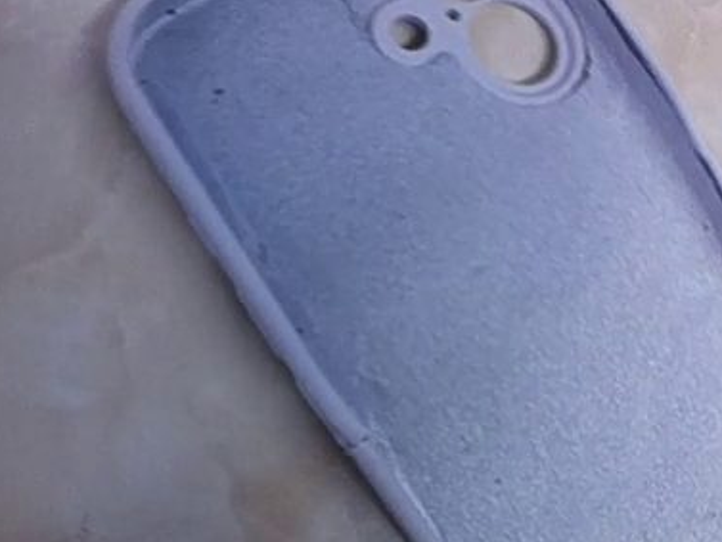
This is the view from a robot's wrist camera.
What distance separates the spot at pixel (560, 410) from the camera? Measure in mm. Along the camera's viewing axis, the spot at pixel (560, 410) is 103 millimeters out.
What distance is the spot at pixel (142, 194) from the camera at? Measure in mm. The distance between the lens and the spot at pixel (142, 194) is 95 millimeters.
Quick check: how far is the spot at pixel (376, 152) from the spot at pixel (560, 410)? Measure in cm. Between the spot at pixel (376, 152) and the spot at pixel (560, 410), the distance is 5.0 centimeters.
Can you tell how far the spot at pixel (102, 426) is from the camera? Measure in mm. The camera sees the spot at pixel (102, 426) at a depth of 90 millimeters.
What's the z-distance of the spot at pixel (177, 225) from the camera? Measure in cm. The distance from the camera to the spot at pixel (177, 225) is 9.5 centimeters.
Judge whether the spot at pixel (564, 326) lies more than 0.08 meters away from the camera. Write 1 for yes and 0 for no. 1
